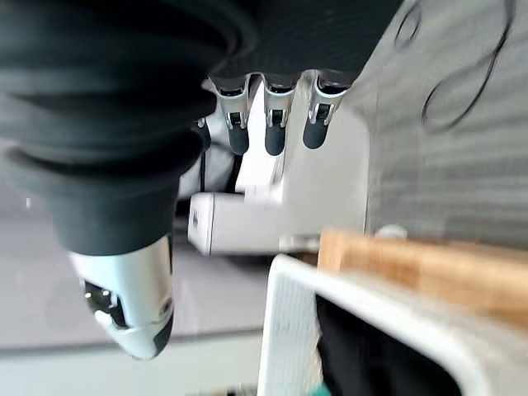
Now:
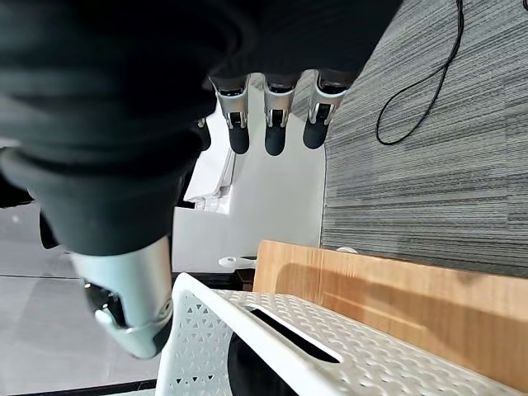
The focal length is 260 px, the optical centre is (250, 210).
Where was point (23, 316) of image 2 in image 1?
hidden
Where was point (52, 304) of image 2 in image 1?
hidden
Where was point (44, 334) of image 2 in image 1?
hidden
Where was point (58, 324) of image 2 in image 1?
hidden
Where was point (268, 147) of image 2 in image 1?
on the gripper
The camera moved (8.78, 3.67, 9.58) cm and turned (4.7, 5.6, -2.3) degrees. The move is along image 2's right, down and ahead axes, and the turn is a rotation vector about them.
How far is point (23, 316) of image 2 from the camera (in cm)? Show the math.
Same point in image 1: hidden, so can't triangulate
Depth by eye ≈ 84.9 cm
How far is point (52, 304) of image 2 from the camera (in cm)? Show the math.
Same point in image 1: hidden, so can't triangulate
Depth by eye ≈ 89.0 cm
